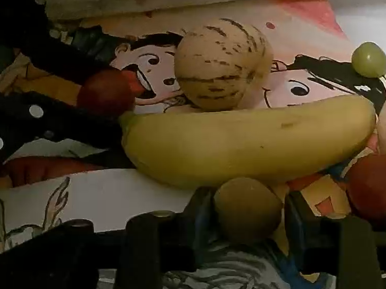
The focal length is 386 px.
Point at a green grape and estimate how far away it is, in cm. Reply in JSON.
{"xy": [370, 59], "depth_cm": 25.9}
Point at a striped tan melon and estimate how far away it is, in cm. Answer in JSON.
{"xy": [222, 64], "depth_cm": 19.1}
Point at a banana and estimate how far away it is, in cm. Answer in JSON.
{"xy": [245, 143], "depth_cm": 16.8}
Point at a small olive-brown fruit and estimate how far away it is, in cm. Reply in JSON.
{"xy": [247, 208], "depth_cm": 14.0}
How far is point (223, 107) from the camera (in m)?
0.20
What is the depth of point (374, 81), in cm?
26.6
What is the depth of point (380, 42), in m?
0.31
